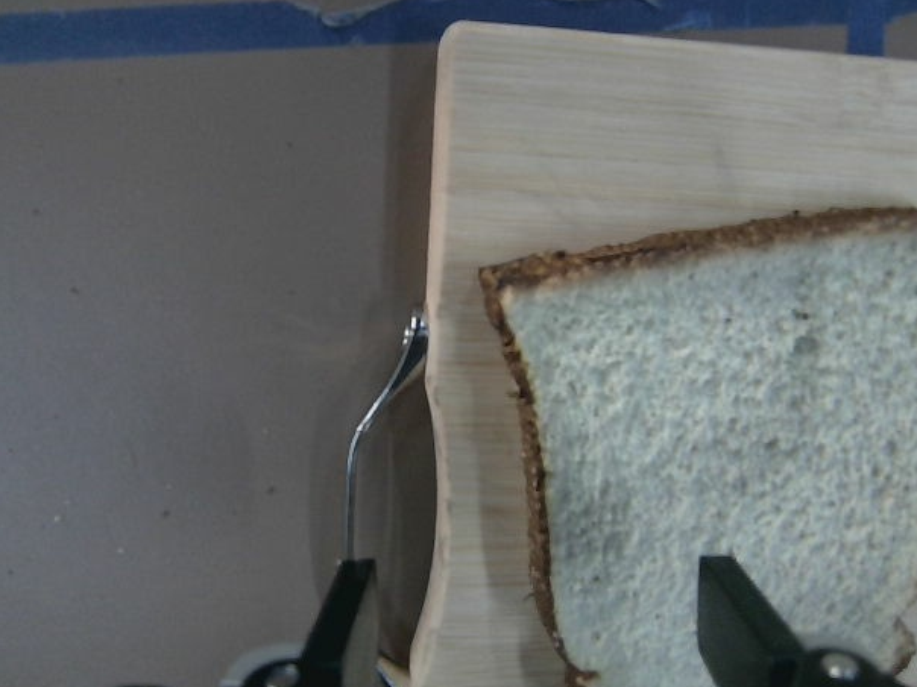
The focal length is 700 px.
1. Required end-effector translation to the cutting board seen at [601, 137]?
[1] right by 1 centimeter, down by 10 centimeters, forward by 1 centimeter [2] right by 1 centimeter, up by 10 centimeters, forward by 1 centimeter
[2]
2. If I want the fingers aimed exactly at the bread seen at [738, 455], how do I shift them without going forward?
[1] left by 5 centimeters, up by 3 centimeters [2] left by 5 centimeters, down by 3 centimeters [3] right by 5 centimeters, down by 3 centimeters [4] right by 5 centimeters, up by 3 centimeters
[4]
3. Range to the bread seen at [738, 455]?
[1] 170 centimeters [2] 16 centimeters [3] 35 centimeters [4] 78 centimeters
[2]
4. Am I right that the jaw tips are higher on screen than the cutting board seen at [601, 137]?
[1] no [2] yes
[1]
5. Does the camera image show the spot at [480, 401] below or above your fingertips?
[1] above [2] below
[1]
